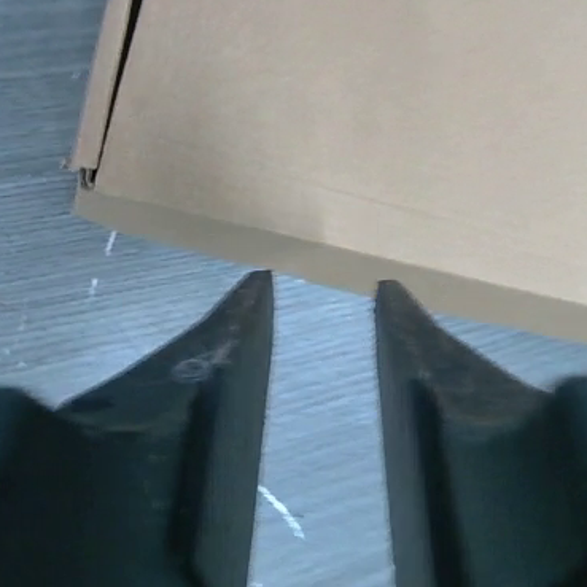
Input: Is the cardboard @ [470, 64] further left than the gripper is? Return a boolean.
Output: false
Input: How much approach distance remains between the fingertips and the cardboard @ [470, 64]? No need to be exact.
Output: I'd say 6 centimetres.
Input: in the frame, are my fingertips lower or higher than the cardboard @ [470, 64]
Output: In the frame, the fingertips appear lower than the cardboard @ [470, 64].
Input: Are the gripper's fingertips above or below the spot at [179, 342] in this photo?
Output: The gripper's fingertips appear above the spot at [179, 342] in the photo.
